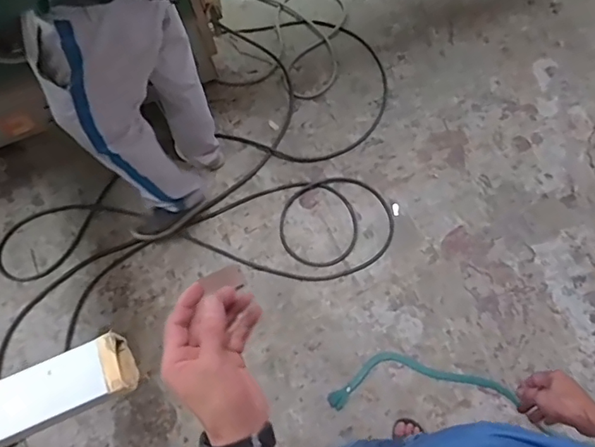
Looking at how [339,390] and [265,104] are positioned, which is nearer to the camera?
[339,390]

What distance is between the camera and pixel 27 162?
67.30 inches

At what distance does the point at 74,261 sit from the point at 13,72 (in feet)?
1.898

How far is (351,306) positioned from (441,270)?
302 mm

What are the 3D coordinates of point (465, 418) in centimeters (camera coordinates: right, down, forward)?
(46.9, 54.2, 131.3)

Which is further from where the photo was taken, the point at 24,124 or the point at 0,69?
the point at 24,124

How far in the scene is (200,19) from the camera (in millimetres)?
1466

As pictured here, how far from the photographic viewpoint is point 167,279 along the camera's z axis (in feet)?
5.026

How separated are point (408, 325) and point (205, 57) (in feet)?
3.521

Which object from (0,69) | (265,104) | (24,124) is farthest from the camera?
(265,104)

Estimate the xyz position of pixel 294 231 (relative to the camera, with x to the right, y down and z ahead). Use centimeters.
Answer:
(-0.9, 2.6, 155.4)

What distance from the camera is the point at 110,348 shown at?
60.2 cm

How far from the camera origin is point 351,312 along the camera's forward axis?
57.00 inches

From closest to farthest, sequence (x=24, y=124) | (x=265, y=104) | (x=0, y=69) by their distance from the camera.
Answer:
1. (x=0, y=69)
2. (x=24, y=124)
3. (x=265, y=104)

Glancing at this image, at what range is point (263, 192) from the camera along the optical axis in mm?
1629

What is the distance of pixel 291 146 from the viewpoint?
1.661m

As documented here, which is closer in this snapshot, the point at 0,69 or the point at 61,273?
the point at 0,69

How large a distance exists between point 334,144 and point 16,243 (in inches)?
42.23

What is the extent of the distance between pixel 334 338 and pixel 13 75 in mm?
1183

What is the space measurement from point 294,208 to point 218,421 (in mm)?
1196

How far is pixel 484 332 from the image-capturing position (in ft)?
4.582

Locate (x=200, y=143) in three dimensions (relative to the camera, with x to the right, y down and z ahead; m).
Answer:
(-0.300, -0.248, 1.509)

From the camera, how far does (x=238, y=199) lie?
162.2 centimetres
